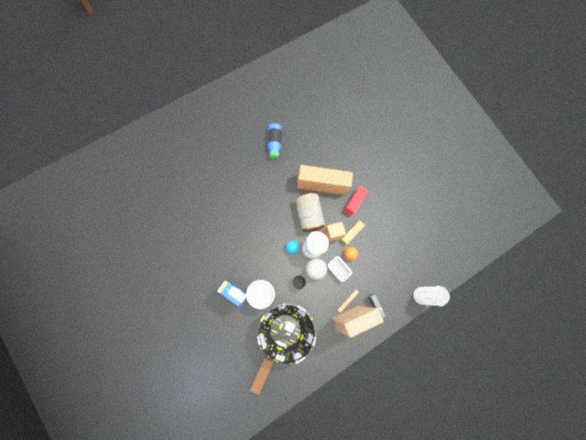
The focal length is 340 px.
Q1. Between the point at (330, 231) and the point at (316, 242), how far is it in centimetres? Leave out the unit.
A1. 6

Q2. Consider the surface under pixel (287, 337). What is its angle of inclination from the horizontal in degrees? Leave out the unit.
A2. 0

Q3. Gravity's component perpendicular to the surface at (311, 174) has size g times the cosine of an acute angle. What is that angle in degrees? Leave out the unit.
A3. 0

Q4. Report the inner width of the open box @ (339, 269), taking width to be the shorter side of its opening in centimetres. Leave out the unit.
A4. 4

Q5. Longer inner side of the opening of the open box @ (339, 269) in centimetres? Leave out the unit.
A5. 6

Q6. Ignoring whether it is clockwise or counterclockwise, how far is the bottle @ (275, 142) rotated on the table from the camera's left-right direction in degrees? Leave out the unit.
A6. 89

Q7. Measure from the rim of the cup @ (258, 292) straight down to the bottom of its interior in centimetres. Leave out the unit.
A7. 7

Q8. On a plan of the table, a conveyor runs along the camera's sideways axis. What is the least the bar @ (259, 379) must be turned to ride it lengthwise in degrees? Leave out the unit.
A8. 65

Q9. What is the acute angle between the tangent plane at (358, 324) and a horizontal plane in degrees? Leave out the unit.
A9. 1

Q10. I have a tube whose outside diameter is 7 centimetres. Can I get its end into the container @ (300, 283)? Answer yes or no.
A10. No

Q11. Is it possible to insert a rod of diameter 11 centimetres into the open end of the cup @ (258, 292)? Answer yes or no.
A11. No

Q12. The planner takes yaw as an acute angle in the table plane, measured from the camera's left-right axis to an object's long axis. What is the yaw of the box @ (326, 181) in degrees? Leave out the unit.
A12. 7

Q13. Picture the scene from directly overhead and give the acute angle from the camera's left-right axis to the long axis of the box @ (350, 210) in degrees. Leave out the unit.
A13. 58

